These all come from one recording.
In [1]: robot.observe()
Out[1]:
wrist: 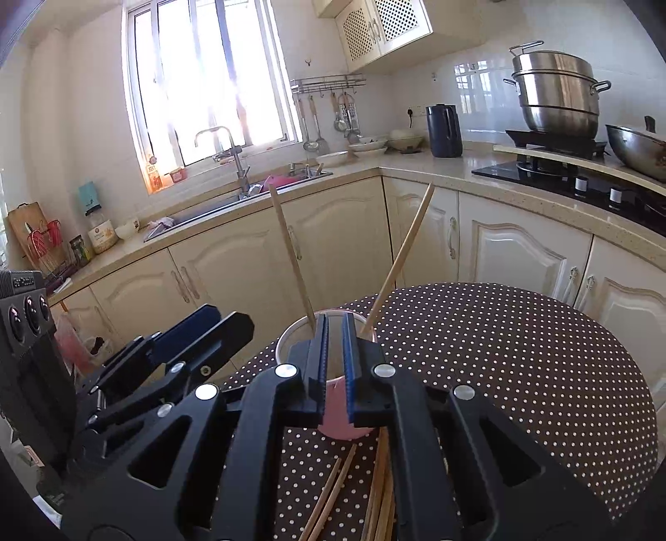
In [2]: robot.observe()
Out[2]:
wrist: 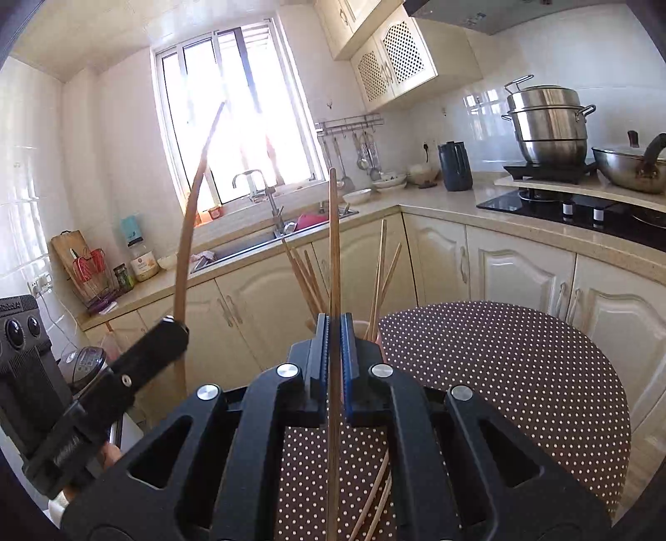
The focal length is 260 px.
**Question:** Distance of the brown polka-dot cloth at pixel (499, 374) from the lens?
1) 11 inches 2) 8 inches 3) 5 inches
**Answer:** 1

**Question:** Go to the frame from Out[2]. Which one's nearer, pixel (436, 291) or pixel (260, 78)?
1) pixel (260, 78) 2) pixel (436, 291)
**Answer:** 2

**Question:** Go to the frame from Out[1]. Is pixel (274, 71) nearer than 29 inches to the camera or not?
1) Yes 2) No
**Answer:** 2

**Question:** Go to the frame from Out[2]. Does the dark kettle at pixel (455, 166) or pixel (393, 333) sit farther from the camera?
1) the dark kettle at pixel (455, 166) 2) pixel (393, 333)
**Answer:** 1

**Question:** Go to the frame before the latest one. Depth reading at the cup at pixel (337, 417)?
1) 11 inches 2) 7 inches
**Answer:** 2

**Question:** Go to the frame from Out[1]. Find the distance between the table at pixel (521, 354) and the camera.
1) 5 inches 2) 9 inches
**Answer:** 2

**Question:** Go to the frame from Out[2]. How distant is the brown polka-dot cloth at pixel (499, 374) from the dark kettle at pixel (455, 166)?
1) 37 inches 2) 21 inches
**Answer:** 1

